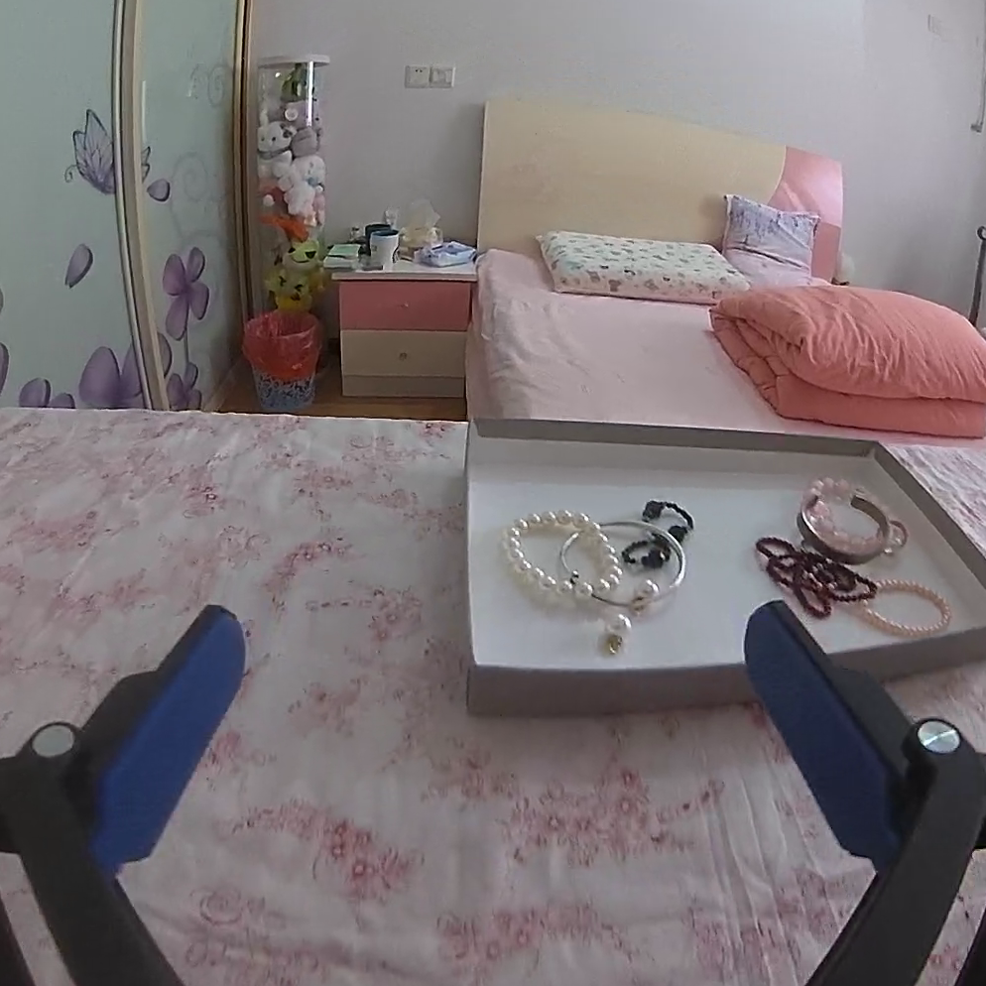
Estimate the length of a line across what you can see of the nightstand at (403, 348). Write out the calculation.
Physical size ~ 45.8 cm
Opposite edges: (403, 261), (403, 395)
Apparent size = 395 - 261 = 134 px
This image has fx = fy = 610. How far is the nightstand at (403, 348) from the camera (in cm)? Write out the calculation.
Depth = focal length * physical size / apparent size = 610 * 45.8 / 134 = 208.5 cm
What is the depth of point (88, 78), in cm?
92.2
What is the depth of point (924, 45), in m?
1.799
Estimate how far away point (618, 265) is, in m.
1.813
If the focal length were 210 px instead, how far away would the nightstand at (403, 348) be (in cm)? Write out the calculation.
Depth = focal length * physical size / apparent size = 210 * 45.8 / 134 = 71.8 cm
